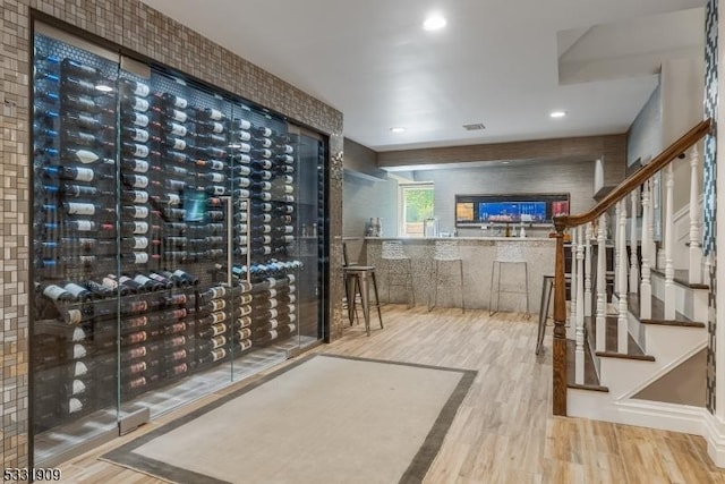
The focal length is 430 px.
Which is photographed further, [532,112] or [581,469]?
[532,112]

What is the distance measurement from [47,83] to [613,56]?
4.32 metres

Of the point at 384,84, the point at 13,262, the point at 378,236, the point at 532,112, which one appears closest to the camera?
the point at 13,262

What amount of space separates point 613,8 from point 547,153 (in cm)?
389

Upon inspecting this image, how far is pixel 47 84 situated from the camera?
2.19m

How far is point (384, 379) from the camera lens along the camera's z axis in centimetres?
339

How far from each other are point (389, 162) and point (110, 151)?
5256 mm

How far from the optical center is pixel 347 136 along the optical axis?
6.27 meters

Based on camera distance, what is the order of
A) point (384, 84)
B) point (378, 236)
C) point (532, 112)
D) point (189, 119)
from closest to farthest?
point (189, 119) < point (384, 84) < point (532, 112) < point (378, 236)

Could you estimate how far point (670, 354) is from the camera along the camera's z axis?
8.19ft

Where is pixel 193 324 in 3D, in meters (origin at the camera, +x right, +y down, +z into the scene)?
(-1.26, 0.61, 3.21)

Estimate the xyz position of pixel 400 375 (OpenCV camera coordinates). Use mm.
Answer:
(304, 1072, 3473)

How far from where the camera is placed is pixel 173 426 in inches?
100

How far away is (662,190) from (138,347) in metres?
4.40

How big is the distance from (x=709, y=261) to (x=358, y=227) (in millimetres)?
5792

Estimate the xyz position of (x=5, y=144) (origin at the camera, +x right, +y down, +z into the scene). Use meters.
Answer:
(-1.56, -0.43, 1.89)

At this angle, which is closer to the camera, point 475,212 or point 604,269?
point 604,269

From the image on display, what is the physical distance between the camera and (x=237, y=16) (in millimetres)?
2732

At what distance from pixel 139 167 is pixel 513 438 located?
2.73 metres

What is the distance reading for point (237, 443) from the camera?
2.32m

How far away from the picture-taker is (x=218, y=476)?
2.00 metres

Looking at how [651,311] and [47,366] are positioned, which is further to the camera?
[651,311]

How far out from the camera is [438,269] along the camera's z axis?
6.81 meters
